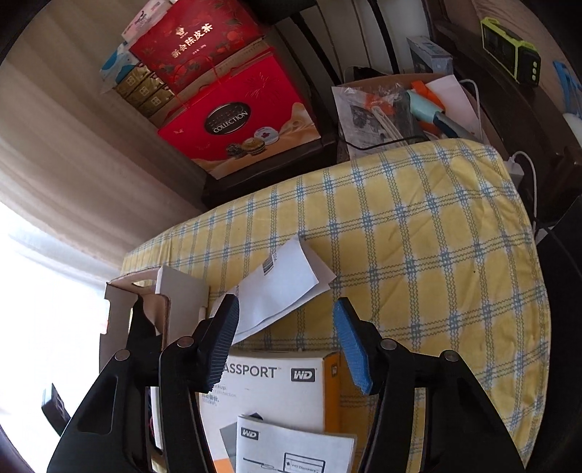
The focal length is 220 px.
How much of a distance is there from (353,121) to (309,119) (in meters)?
0.10

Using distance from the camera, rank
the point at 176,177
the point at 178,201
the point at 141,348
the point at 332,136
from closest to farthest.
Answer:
the point at 141,348
the point at 332,136
the point at 178,201
the point at 176,177

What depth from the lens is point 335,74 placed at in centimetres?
55.0

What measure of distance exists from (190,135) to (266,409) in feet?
1.77

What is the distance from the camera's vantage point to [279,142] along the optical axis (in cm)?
50.5

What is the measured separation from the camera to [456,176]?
146 mm

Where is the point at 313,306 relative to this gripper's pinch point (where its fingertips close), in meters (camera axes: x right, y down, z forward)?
(0.020, 0.014, 0.039)

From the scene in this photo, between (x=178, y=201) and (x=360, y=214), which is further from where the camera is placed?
(x=178, y=201)

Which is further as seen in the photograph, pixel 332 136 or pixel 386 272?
pixel 332 136

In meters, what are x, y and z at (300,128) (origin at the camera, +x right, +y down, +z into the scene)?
(0.035, -0.261, 0.470)

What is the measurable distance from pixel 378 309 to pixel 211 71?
0.55 meters

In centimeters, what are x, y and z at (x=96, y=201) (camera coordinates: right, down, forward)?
(-41.8, -9.0, 35.9)

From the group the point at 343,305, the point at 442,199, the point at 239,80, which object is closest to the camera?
the point at 343,305

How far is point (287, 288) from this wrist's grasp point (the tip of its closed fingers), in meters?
0.02

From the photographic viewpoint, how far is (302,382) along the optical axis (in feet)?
0.36

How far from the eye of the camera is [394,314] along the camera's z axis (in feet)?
0.45

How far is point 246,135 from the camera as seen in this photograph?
0.48 metres

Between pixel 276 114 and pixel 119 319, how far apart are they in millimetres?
489

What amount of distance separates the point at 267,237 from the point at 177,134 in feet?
1.35

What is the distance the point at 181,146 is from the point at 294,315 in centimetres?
50.6

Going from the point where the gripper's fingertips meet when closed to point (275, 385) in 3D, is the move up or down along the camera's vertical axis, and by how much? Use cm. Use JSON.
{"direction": "down", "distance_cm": 5.2}

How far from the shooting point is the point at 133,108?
0.43m

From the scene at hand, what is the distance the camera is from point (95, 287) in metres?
0.41

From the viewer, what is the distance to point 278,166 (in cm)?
53.0

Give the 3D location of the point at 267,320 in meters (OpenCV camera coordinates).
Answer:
(-0.012, 0.052, 0.143)

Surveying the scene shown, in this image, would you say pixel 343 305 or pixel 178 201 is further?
pixel 178 201

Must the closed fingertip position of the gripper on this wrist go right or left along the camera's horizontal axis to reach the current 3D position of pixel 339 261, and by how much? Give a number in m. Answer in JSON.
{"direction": "right", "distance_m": 0.042}
